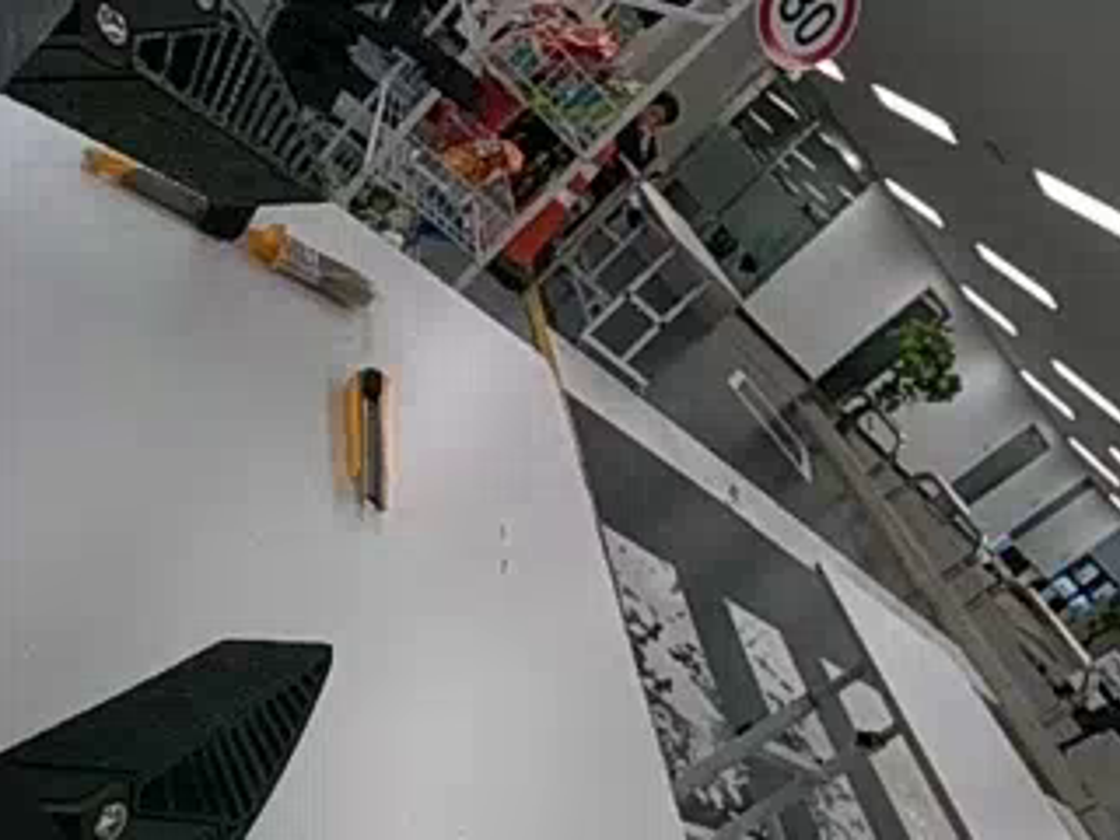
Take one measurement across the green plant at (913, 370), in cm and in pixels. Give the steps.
True size ~ 68.7 cm
Endpoints: (904, 325), (919, 400)
Apparent size = sqrt((919 - 904)**2 + (400 - 325)**2) = 76 px
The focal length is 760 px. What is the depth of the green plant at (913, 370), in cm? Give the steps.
Distance from the camera = focal length * true size / apparent size = 760 * 68.7 / 76 = 687.0 cm
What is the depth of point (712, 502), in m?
3.689
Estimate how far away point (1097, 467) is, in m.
7.211
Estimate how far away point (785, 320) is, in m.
6.428
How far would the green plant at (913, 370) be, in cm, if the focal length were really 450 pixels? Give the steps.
Distance from the camera = focal length * true size / apparent size = 450 * 68.7 / 76 = 406.8 cm
